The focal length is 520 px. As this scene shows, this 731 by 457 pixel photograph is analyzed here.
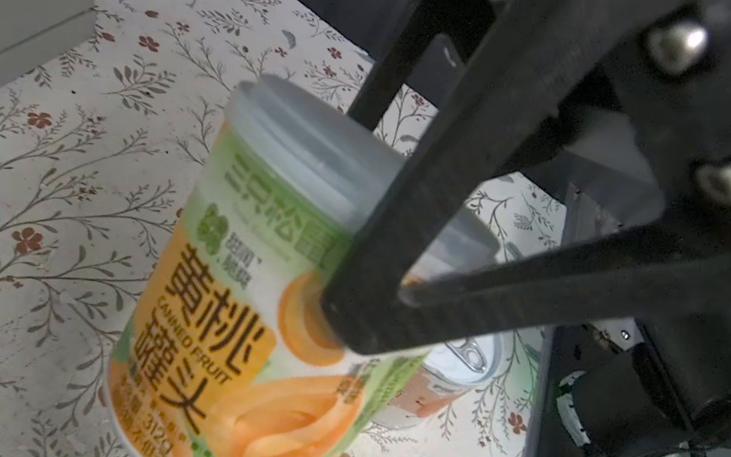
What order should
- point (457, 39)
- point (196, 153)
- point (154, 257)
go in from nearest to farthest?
point (457, 39) < point (154, 257) < point (196, 153)

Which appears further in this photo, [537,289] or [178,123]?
[178,123]

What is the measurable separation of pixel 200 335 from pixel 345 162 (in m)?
0.046

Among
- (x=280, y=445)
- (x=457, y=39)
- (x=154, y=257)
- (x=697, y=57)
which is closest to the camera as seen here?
(x=697, y=57)

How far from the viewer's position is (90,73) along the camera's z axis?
358 mm

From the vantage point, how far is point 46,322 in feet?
0.768

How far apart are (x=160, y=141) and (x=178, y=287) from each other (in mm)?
270

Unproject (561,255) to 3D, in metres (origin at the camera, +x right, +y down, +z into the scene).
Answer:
(0.034, 0.006, 0.103)

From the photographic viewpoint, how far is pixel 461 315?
9.9 cm

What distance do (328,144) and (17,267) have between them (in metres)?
0.220

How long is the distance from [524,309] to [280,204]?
4.8cm

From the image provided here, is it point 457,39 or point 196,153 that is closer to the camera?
point 457,39

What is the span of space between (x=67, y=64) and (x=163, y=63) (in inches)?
2.94

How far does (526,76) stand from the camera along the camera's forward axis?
0.083 meters

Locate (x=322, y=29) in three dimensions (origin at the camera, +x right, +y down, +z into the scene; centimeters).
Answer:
(-5.1, -18.5, 57.4)

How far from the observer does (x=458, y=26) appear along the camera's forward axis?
17.4 cm

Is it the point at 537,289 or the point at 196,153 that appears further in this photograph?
the point at 196,153

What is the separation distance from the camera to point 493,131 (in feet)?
0.286

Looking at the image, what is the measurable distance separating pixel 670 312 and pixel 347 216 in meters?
0.055

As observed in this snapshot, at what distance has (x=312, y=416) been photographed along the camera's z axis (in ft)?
0.370

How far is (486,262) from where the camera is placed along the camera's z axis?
4.70 inches

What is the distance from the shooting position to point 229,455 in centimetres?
11.2

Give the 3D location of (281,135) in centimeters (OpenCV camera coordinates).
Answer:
(-1.7, -1.6, 10.4)
